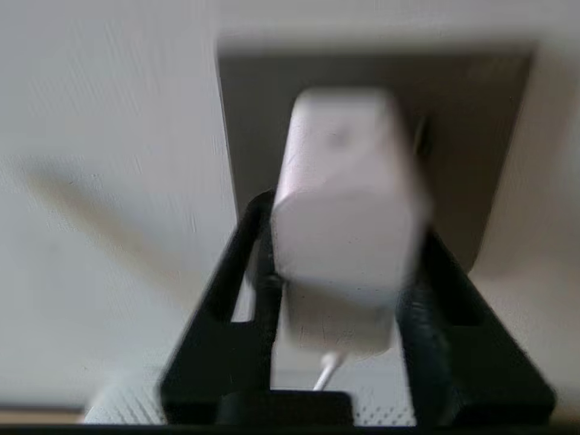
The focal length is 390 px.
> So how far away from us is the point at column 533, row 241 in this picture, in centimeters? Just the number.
13.8
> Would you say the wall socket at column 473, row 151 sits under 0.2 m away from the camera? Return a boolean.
True
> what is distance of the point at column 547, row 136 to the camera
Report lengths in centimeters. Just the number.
11.8
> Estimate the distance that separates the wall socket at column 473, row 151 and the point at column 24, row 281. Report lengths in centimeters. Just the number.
17.7
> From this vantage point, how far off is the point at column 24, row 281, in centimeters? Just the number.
16.3
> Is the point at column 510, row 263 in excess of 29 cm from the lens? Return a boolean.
False
